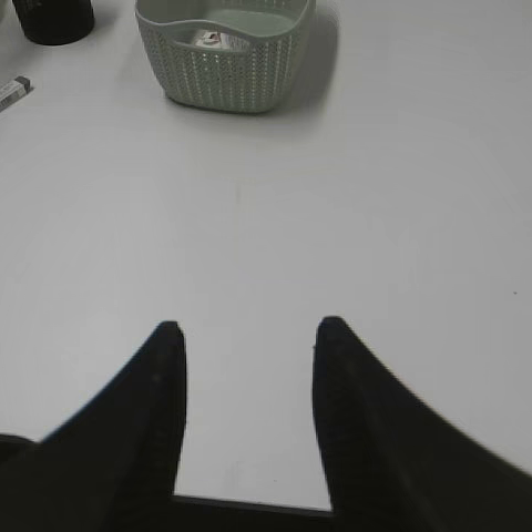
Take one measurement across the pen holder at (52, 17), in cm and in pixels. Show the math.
True size ≈ 7.5 cm
Opposite edges: (20, 23), (94, 23)
Apparent size = 94 - 20 = 74 px
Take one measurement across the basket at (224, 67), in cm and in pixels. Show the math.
True size ≈ 13.6 cm
Opposite edges: (147, 57), (302, 57)
Apparent size = 302 - 147 = 155 px
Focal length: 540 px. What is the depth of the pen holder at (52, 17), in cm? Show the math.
Distance from the camera = focal length * true size / apparent size = 540 * 7.5 / 74 = 54.7 cm
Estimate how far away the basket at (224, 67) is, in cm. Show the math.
Distance from the camera = focal length * true size / apparent size = 540 * 13.6 / 155 = 47.4 cm
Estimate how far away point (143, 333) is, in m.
0.373
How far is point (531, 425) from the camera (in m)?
0.336
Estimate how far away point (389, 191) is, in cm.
45.3
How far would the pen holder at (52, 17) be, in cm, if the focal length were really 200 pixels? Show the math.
Distance from the camera = focal length * true size / apparent size = 200 * 7.5 / 74 = 20.3 cm
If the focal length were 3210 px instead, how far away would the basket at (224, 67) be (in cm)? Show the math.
Distance from the camera = focal length * true size / apparent size = 3210 * 13.6 / 155 = 281.7 cm
